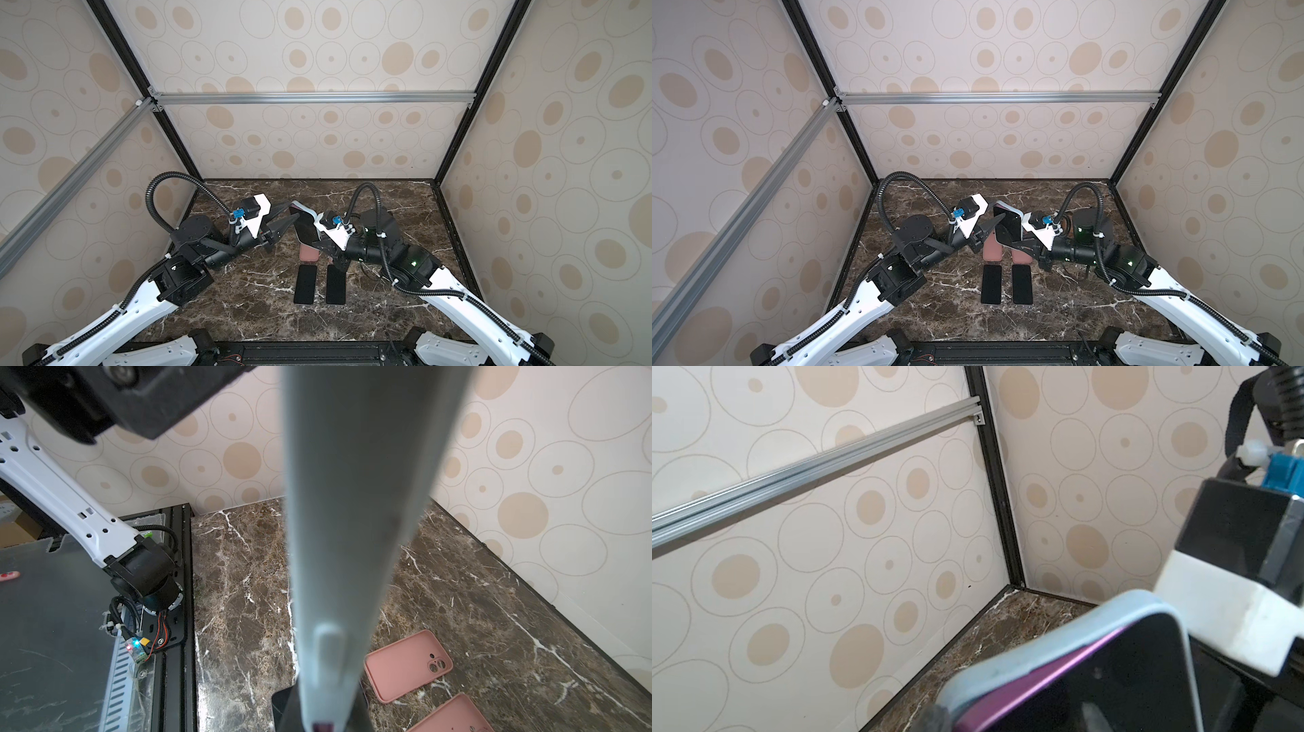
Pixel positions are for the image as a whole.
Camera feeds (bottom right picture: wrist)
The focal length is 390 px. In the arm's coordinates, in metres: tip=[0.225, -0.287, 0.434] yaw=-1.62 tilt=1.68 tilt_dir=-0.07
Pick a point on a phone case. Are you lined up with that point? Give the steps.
Phone case: at (1031, 655)
Where the gripper would land if lowered vertically: (1006, 728)
Gap right in the image ~ 0.009 m
Gap up in the image ~ 0.005 m
Image right, in the arm's axes = (cos(yaw), sin(yaw)) = (cos(-1.62), sin(-1.62)) = (-0.049, -0.999)
Image up, in the arm's axes = (-sin(yaw), cos(yaw)) = (0.999, -0.049)
Move = gap right * image right + gap up * image up = 0.009 * (-0.049, -0.999) + 0.005 * (0.999, -0.049) = (0.005, -0.009) m
Target = tip + move = (0.225, -0.287) + (0.005, -0.009) = (0.230, -0.296) m
Length of the move = sqrt(0.005**2 + (-0.009)**2) = 0.010 m
Lined up (within 0.02 m)? 0.010 < 0.02, so yes
